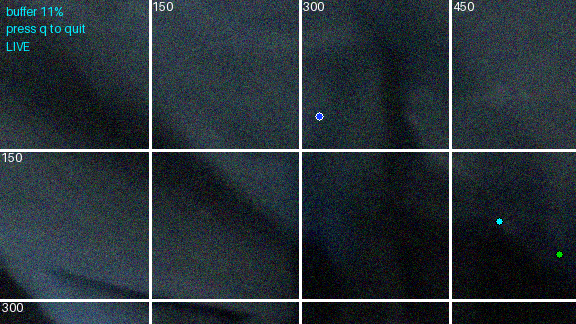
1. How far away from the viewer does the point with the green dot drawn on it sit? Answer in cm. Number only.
14.6
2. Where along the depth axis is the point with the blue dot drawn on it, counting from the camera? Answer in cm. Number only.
14.1
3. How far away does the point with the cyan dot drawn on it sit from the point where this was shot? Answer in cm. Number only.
14.7
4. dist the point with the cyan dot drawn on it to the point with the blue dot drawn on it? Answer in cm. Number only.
3.9
